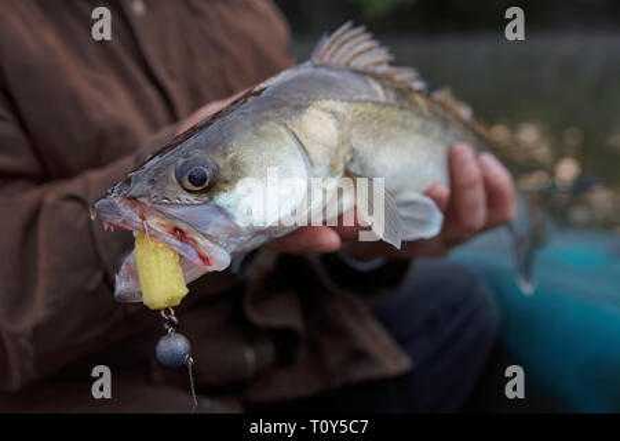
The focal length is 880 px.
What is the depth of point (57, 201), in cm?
49.3
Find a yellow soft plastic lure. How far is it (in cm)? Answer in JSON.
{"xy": [159, 273], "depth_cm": 38.5}
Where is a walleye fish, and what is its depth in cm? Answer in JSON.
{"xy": [299, 146], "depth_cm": 43.7}
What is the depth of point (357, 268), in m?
0.645
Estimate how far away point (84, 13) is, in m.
0.587
